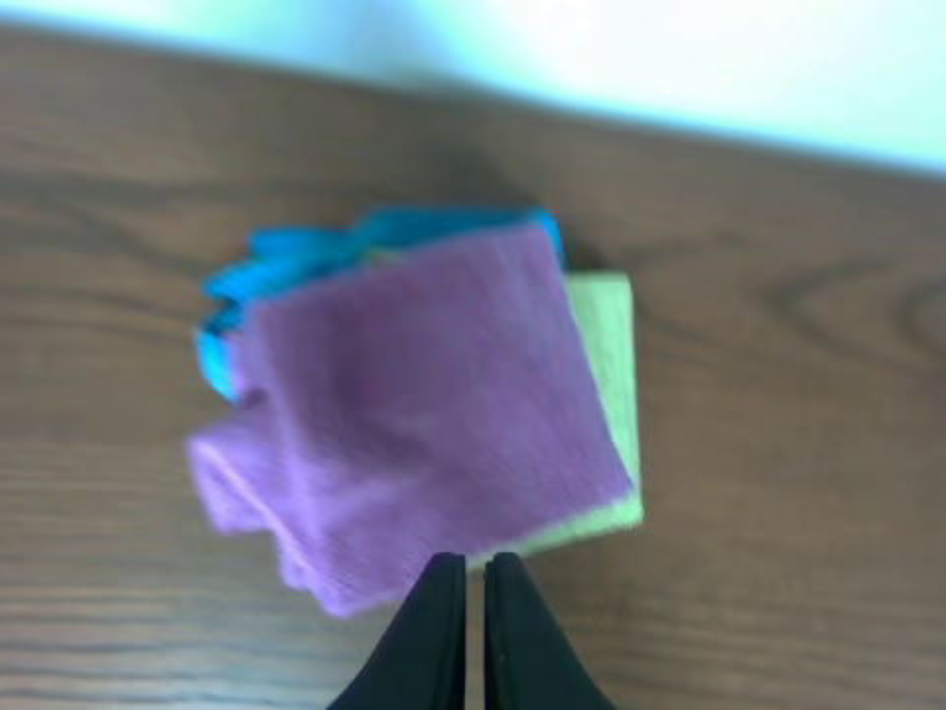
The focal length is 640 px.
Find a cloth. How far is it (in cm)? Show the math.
Location: (410, 442)
Endpoints: (199, 491), (587, 363)
Apparent size = sqrt((587 - 199)**2 + (491 - 363)**2) = 409 px
Real size ~ 16.3 cm
Depth = focal length * real size / apparent size = 640 * 16.3 / 409 = 25.5 cm
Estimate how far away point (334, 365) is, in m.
0.243
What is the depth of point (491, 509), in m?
0.255
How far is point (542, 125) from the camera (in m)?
0.388
